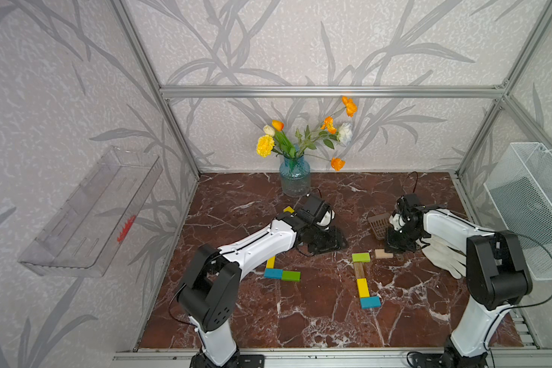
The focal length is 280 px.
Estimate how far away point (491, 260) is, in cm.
50.9
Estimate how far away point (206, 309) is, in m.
0.468
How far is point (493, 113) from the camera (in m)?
1.015
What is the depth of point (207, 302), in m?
0.467
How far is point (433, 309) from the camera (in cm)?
86.0
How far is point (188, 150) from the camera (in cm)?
115.3
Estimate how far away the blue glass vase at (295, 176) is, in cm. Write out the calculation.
Actual size ≈ 11.7 cm
Edge pixels: (280, 176), (310, 176)
Size in pixels = 310 − 280 = 30 px
Depth = focal length × actual size ÷ size in pixels = 280 × 11.7 ÷ 30 = 109.2 cm
